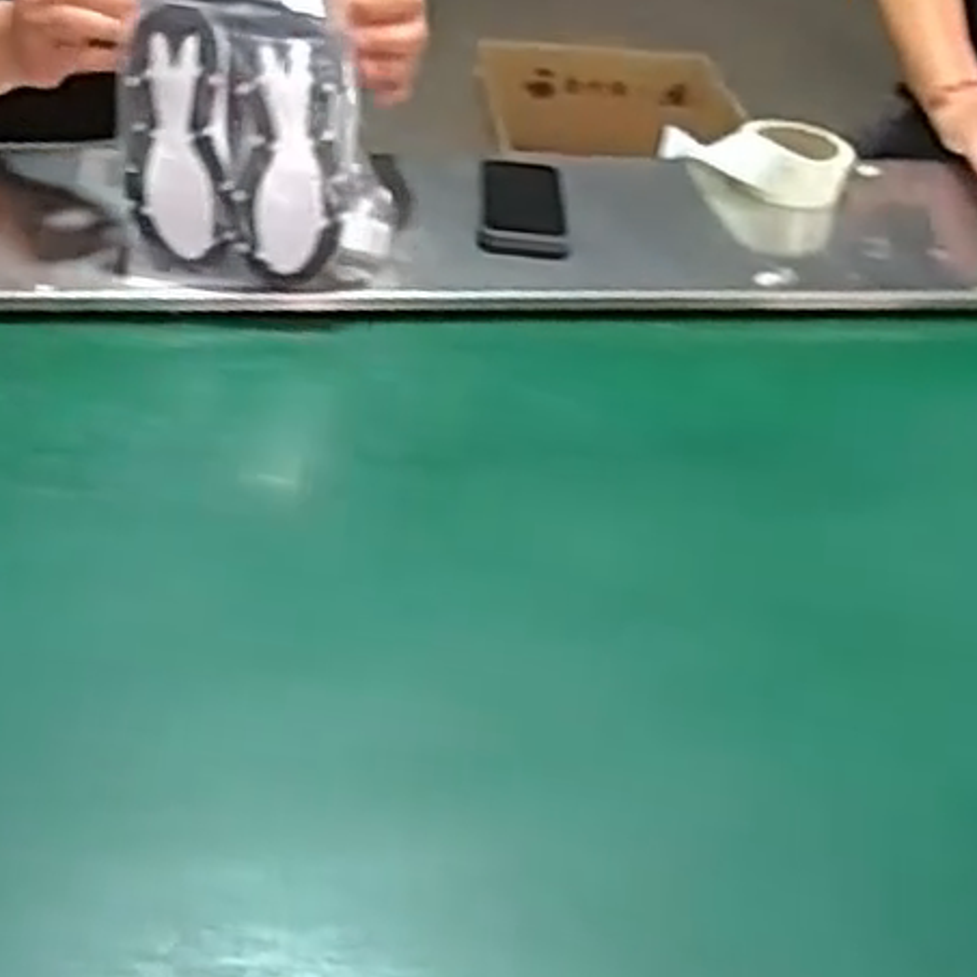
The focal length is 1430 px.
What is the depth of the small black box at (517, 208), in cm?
116.9
